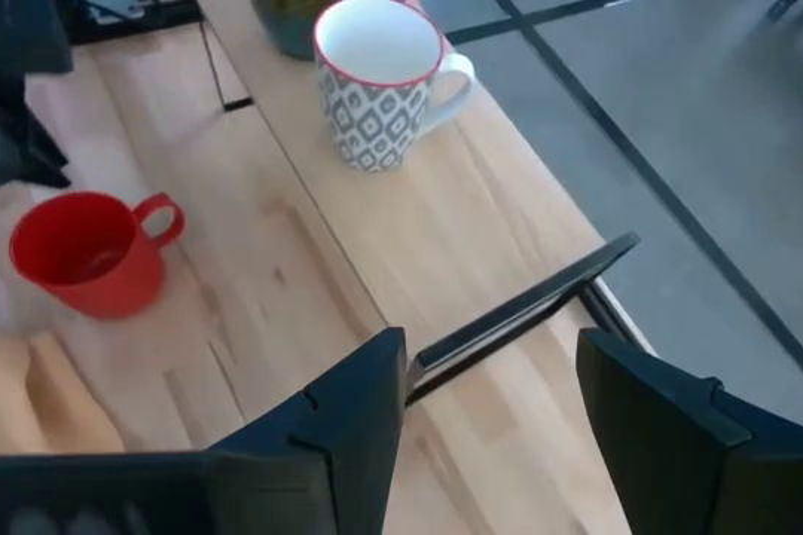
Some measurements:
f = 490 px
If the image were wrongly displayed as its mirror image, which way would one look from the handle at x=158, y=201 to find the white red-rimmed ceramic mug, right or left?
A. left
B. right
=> A
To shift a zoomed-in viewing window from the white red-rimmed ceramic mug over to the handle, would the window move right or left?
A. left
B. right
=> A
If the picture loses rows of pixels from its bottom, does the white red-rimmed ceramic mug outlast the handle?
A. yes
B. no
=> A
